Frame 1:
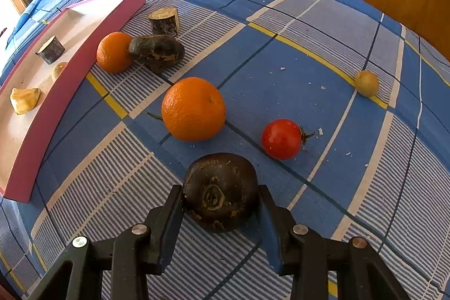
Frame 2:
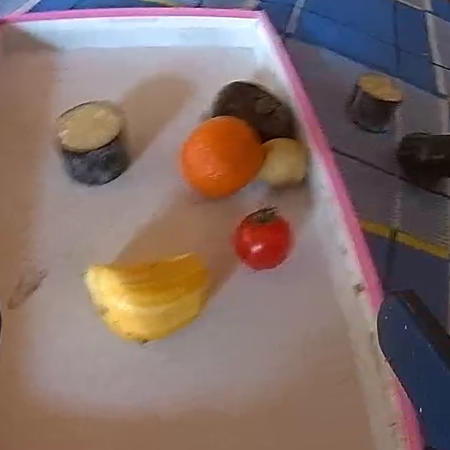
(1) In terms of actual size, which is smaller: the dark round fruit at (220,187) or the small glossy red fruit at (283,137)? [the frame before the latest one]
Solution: The small glossy red fruit.
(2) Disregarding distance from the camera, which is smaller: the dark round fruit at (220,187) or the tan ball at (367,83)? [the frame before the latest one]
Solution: The tan ball.
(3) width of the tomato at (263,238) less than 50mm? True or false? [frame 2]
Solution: True.
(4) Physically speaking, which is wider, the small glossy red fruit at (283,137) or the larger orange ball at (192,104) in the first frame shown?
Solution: The larger orange ball.
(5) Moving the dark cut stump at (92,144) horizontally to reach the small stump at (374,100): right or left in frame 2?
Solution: Right.
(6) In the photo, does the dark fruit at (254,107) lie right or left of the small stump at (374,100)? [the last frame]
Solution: Left.
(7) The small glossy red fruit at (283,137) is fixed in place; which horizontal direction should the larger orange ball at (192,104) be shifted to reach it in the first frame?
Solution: Right.
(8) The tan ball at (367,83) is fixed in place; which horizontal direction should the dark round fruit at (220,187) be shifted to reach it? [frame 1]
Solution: Right.
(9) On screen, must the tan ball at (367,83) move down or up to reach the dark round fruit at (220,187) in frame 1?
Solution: Down.
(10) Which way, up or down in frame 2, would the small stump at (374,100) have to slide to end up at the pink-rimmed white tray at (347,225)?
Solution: Down.
